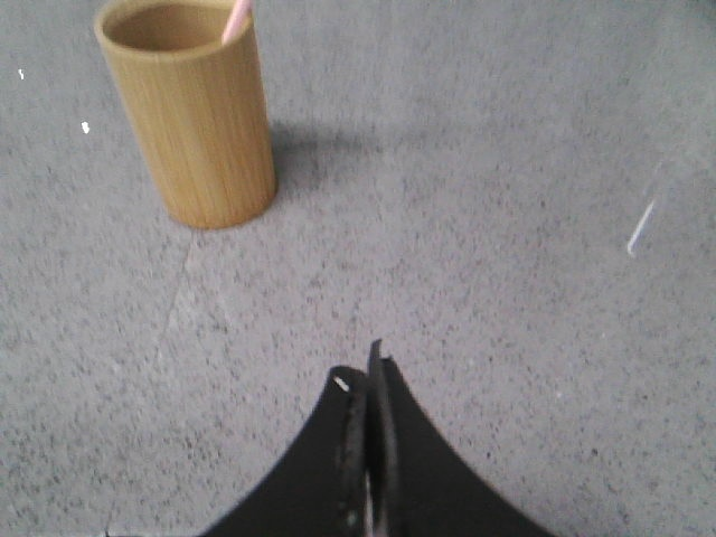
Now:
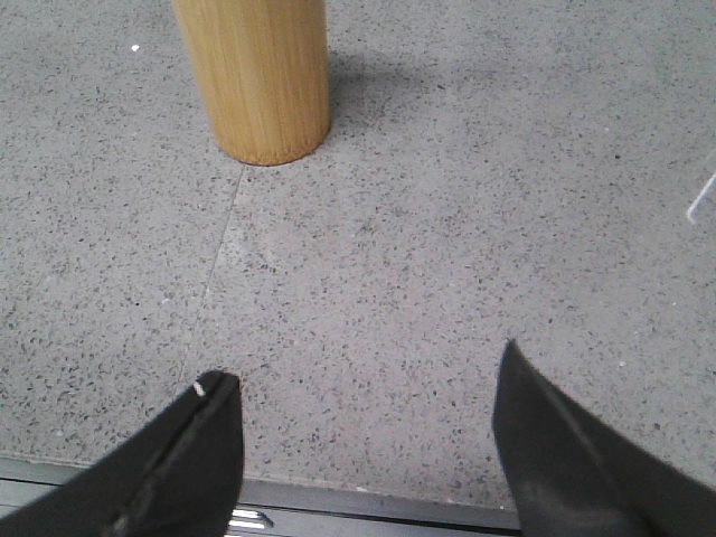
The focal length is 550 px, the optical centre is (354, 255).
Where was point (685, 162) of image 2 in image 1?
[603, 205]
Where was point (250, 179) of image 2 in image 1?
[200, 244]
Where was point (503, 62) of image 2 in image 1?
[435, 124]
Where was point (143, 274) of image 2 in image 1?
[95, 343]
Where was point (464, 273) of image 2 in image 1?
[409, 319]
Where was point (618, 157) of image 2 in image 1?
[543, 204]
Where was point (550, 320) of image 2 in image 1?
[491, 358]
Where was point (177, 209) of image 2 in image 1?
[128, 277]
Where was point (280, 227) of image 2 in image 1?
[230, 288]
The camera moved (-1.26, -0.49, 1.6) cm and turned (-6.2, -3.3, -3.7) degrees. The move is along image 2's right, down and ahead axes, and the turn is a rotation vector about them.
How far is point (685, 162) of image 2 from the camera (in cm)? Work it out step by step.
Same point in image 1: (603, 205)
Lens distortion: small
Without the rotation = (603, 205) rotated by (6.2, 3.3, 3.7) degrees = (651, 160)
Disparity in x = 651 - 685 = -34 px
Pixels from centre = 651 - 354 = 297 px
Depth = (focal length × move right - pixels from centre × move ahead) / disparity = (550 × (-1.26) - 297 × 1.6) / (-34) = (-693 - 475.2) / (-34) = -1168.2 / (-34) = 34.4 cm
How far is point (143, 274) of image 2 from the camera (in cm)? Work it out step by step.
Same point in image 1: (95, 343)
Lens distortion: small
Without the rotation = (95, 343) rotated by (6.2, 3.3, 3.7) degrees = (132, 266)
Disparity in x = 132 - 143 = -11 px
Pixels from centre = 132 - 354 = -222 px
Depth = (focal length × move right - pixels from centre × move ahead) / disparity = (550 × (-1.26) - (-222) × 1.6) / (-11) = (-693 - (-355.2)) / (-11) = -337.8 / (-11) = 30.7 cm
